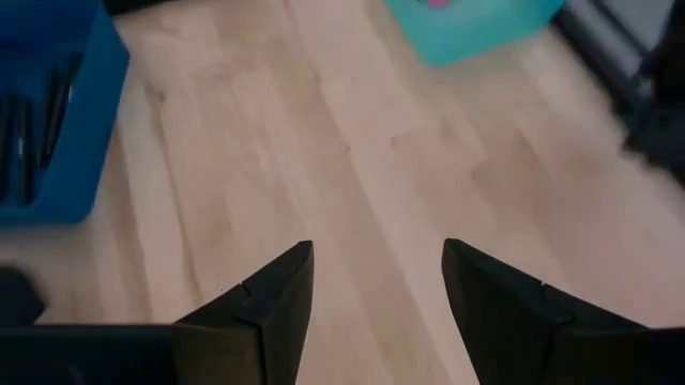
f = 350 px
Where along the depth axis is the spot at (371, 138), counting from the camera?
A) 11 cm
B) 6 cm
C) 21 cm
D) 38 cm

D) 38 cm

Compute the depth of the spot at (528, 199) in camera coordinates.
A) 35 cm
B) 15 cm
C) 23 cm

A) 35 cm

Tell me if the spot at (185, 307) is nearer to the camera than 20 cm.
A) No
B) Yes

A) No

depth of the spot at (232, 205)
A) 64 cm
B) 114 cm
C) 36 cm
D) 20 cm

C) 36 cm

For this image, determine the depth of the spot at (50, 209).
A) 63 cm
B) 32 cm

B) 32 cm

